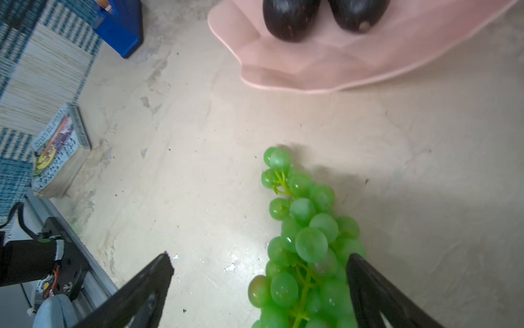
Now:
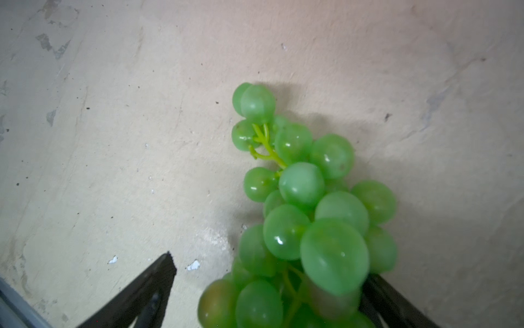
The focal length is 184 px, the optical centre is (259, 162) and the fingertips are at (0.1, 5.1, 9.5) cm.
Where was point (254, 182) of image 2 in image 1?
[275, 207]
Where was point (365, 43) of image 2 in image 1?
[354, 131]
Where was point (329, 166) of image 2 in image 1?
[319, 202]
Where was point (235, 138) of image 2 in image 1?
[263, 180]
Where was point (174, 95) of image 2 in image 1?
[228, 148]
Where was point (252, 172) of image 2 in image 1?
[275, 201]
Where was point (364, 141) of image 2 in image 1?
[351, 195]
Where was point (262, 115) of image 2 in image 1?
[282, 167]
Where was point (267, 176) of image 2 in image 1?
[284, 204]
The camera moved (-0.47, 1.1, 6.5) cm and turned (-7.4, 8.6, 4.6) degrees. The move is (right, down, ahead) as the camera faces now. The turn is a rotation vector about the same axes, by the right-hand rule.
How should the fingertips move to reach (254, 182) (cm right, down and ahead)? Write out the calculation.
Same point in image 1: (275, 207)
Lens distortion: small
Corrected for the turn = (275, 207) rotated by (7.4, -8.6, -4.6) degrees = (250, 182)
Parallax in x = 250 - 254 = -4 px, too small to triangulate
Depth ≈ 9.7 cm
Right of the camera = (x - centre x) × depth / focal length = (254 - 259) × 9.7 / 184 = -0.3 cm
Down from the camera = (y - centre y) × depth / focal length = (182 - 162) × 9.7 / 184 = 1.1 cm
Offset = (right, down, depth) - fingertips = (-0.3, 1.1, 9.7) - (0.1, 5.1, 9.5) = (-0.4, -4.0, 0.2) cm
If I closed now, would that point be between the fingertips? no
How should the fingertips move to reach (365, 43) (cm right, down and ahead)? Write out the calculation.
Same point in image 1: (354, 131)
Lens distortion: small, but non-square pixels can throw off triangulation
Depth ≈ 10.9 cm
Right of the camera ≈ 6.3 cm
Down from the camera ≈ -6.6 cm
Offset = (right, down, depth) - fingertips = (6.3, -6.6, 10.9) - (0.1, 5.1, 9.5) = (6.2, -11.7, 1.4) cm
If I closed now, would that point be between the fingertips? no
